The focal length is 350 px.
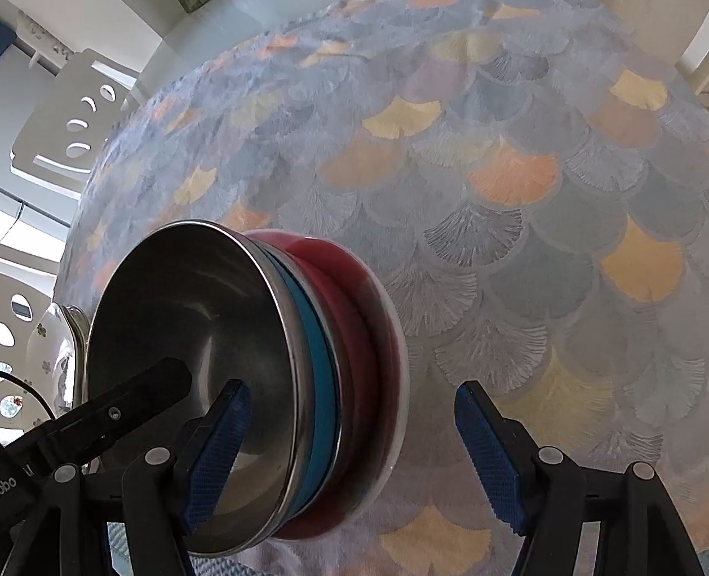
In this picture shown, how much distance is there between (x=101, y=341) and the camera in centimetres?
12.8

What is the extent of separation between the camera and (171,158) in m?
0.33

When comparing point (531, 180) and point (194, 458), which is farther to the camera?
point (531, 180)

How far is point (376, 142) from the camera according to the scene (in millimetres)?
227

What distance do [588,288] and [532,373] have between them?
0.05m

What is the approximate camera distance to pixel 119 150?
16.56 inches

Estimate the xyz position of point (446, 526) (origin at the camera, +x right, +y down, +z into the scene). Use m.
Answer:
(0.047, 0.119, 0.140)

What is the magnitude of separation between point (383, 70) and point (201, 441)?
289 millimetres

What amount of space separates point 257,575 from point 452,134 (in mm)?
317

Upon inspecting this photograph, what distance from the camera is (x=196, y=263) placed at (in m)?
0.13

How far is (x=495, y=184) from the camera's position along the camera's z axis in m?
0.19

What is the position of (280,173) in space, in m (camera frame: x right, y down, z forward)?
(-0.056, -0.088, 0.251)

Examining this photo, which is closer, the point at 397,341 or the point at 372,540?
the point at 397,341

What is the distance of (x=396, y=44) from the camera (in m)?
0.26

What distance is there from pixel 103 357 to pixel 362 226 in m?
0.16

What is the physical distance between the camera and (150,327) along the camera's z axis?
0.465ft

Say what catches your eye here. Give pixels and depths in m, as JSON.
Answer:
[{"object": "cloth", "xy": [542, 206], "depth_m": 0.172}, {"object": "steel bowl", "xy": [188, 346], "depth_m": 0.151}]
